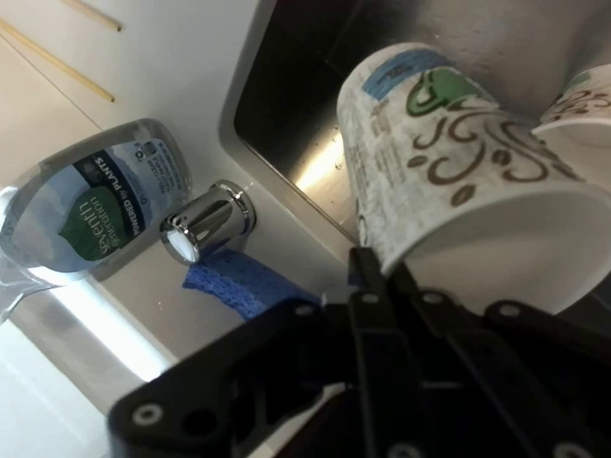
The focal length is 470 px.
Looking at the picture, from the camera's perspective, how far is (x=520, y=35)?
0.358 meters

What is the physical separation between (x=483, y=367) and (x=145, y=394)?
0.216 feet

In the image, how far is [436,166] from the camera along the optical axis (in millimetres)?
141

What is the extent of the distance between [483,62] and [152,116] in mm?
270

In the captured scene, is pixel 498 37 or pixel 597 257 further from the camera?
pixel 498 37

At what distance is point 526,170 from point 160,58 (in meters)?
0.278

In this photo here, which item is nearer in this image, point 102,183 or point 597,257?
point 597,257

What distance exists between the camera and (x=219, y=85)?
31.1cm

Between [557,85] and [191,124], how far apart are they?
0.920 feet

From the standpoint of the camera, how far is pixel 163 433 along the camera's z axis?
80mm

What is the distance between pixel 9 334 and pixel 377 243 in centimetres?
38.5

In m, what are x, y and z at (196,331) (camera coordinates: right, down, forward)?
(-0.088, 0.083, 0.372)

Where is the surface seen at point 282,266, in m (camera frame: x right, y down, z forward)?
(-0.019, 0.031, 0.384)

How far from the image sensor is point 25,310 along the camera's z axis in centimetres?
40.6

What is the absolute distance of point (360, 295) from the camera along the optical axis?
5.14 inches

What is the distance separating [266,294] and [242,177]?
0.090 m

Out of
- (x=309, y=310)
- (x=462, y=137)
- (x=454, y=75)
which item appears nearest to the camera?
(x=309, y=310)

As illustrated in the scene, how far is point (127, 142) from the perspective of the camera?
1.128 feet

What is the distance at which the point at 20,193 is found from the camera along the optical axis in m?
0.296

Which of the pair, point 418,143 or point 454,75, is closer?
point 418,143

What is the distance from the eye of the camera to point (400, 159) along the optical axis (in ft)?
0.508

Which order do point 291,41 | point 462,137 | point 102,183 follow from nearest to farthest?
point 462,137, point 102,183, point 291,41

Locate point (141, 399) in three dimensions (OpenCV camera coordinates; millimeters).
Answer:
(-31, 32, 87)
